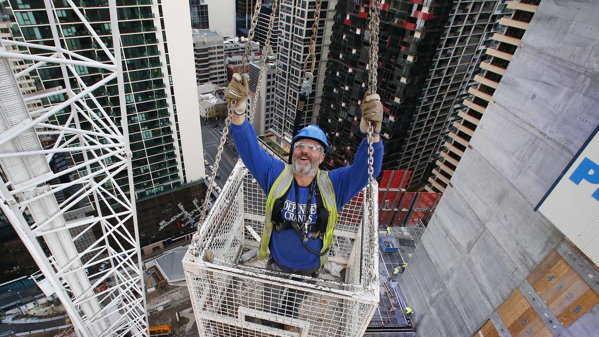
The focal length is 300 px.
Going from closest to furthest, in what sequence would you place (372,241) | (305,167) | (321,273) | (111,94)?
1. (372,241)
2. (305,167)
3. (321,273)
4. (111,94)

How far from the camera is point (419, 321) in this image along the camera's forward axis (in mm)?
11662

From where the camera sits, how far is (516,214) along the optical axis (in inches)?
311

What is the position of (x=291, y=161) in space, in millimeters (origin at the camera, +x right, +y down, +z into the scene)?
(-142, -110, 5195)

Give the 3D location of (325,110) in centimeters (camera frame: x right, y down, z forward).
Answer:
(225, -507, 2661)

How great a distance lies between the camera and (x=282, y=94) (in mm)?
32437

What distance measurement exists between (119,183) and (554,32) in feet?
66.2

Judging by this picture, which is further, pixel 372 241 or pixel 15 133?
pixel 15 133

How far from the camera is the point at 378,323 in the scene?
1207cm

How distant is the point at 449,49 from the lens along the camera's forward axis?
20.1 m

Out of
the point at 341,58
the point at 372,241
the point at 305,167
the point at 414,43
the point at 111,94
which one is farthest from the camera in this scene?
the point at 341,58

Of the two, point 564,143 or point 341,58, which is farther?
point 341,58

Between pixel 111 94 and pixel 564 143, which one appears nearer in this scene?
pixel 564 143

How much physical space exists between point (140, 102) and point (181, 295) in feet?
39.6

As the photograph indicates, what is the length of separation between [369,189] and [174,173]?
60.0ft

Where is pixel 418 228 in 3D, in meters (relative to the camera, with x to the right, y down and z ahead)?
(6.21, 3.15, 16.06)

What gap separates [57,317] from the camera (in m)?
17.9

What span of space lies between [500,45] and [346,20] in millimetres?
9861

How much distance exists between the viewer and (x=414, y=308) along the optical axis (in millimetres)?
12007

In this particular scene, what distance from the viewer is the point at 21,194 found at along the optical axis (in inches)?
250

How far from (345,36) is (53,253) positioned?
21.2m

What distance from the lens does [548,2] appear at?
6.98 m

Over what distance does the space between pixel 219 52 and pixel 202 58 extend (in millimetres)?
2676
